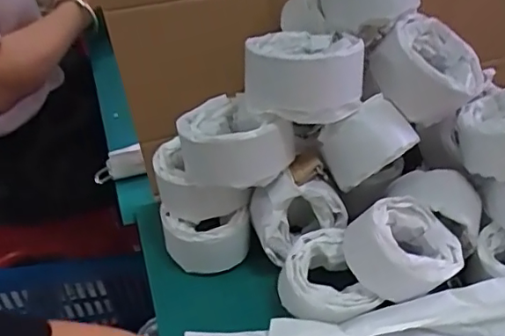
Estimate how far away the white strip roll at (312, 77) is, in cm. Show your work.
Edges: (245, 77), (363, 77)
Actual span ~ 10.1 cm
Apparent span = 363 - 245 = 118 px
Focal length ~ 540 px
Depth = focal length * actual span / apparent span = 540 * 10.1 / 118 = 46.2 cm
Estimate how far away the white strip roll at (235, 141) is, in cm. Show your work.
Edges: (179, 141), (294, 141)
Actual span ~ 10.0 cm
Apparent span = 294 - 179 = 115 px
Depth = focal length * actual span / apparent span = 540 * 10.0 / 115 = 47.0 cm
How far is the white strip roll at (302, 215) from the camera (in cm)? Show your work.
Edges: (257, 236), (334, 189)
Actual span ~ 8.4 cm
Apparent span = sqrt((334 - 257)**2 + (236 - 189)**2) = 90 px
Depth = focal length * actual span / apparent span = 540 * 8.4 / 90 = 50.4 cm
